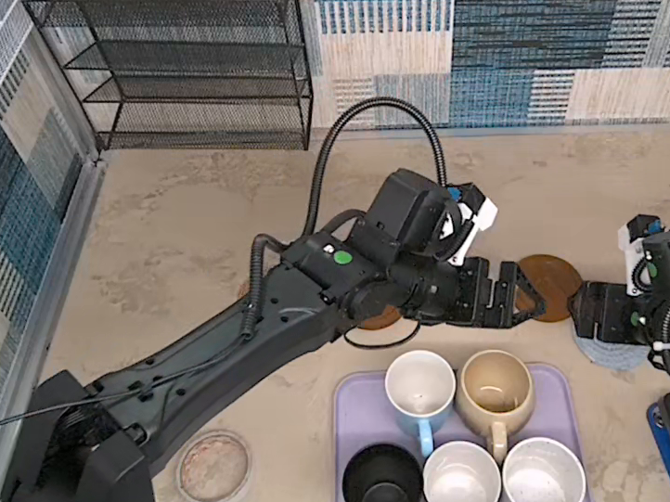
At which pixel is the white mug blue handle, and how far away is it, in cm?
(419, 386), 91.1 cm
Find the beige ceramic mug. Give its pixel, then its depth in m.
(495, 393), 0.914 m
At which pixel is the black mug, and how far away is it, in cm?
(382, 481), 84.1 cm
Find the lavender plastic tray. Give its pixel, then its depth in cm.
(365, 413), 90.3 cm
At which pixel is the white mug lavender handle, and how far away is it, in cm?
(462, 481), 83.7 cm
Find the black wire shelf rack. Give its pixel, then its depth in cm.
(197, 47), 113.2 cm
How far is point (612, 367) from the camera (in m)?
0.95
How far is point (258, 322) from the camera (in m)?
0.52
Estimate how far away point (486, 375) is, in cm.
91.9
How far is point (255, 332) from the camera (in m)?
0.52
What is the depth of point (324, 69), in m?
1.17
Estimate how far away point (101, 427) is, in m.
0.46
